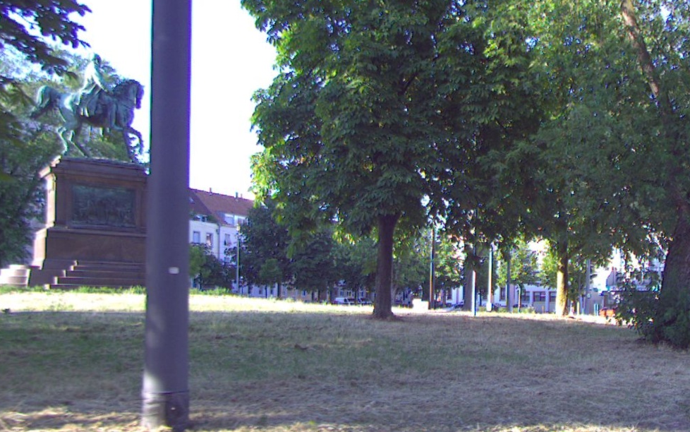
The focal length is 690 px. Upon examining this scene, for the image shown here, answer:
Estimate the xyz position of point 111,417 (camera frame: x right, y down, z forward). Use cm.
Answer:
(-228, 192, 700)

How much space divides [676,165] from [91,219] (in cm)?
2593

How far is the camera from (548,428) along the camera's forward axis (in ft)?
24.8

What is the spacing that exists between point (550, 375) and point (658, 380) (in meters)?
1.80

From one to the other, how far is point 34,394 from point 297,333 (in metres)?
7.56

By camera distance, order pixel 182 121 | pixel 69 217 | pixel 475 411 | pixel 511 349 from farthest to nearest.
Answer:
pixel 69 217 → pixel 511 349 → pixel 475 411 → pixel 182 121

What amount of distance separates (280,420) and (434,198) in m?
12.4

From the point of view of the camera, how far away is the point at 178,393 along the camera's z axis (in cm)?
677

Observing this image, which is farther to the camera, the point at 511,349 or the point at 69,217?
the point at 69,217

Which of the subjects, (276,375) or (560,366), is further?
(560,366)

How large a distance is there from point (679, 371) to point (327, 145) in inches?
398

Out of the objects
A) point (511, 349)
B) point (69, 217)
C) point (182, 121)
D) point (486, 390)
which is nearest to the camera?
point (182, 121)

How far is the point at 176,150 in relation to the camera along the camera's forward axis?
274 inches

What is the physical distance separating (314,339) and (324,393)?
18.5 ft

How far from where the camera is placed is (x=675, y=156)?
14.2 metres

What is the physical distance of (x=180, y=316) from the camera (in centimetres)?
685

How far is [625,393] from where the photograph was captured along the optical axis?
9.46m

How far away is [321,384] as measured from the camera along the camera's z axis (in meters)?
8.77

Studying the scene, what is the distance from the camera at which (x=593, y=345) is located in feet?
49.6

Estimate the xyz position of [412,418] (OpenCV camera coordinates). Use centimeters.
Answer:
(75, 215, 749)

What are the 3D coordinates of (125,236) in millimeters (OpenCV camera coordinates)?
(-10098, 999, 33962)

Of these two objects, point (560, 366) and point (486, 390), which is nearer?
point (486, 390)

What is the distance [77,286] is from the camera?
2899cm
